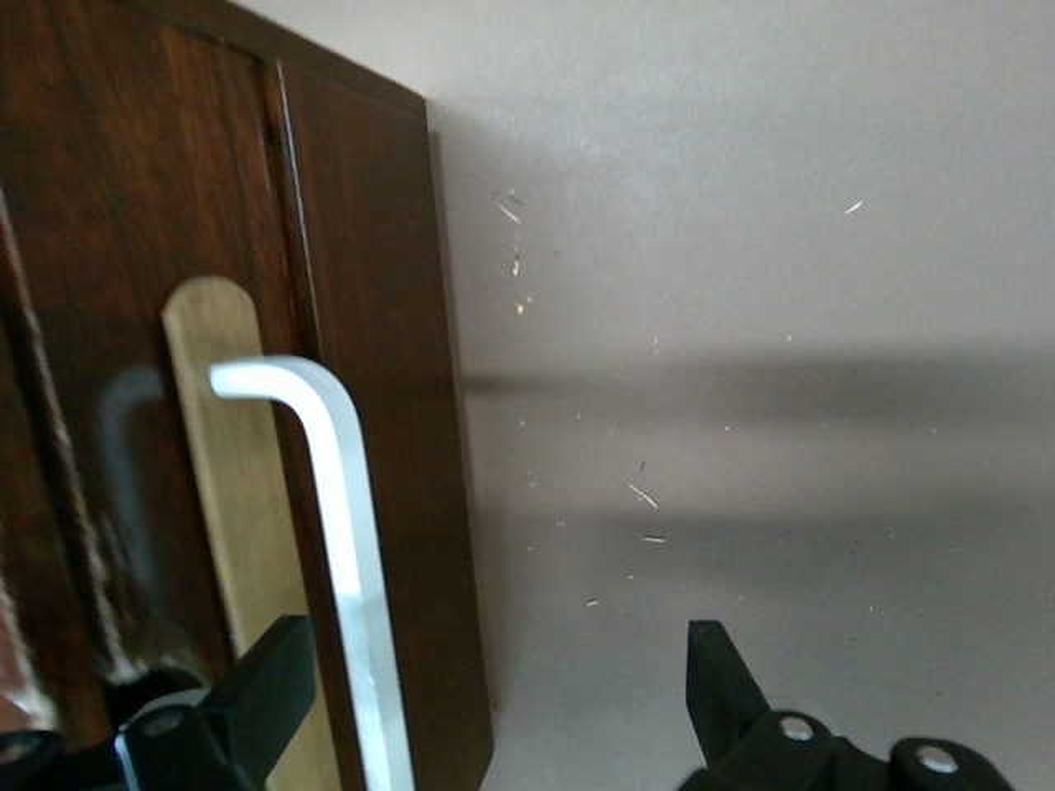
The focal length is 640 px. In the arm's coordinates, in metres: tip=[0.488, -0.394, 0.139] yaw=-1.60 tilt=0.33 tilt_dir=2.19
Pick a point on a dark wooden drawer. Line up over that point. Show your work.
Dark wooden drawer: at (412, 478)
Going straight down, the gripper lands at: (595, 442)
Error right in the picture ~ -0.065 m
Error up in the picture ~ 0.002 m
Picture right, in the arm's axes = (cos(yaw), sin(yaw)) = (cos(-1.60), sin(-1.60)) = (-0.029, -1.000)
Picture up, in the arm's axes = (-sin(yaw), cos(yaw)) = (1.000, -0.029)
Move = error right * picture right + error up * picture up = -0.065 * (-0.029, -1.000) + 0.002 * (1.000, -0.029) = (0.004, 0.065) m
Goal = tip + move = (0.488, -0.394) + (0.004, 0.065) = (0.492, -0.329) m
Distance to move = sqrt(0.004**2 + 0.065**2) = 0.065 m
Lined up already (within 0.02 m)? 0.065 >= 0.02, so no
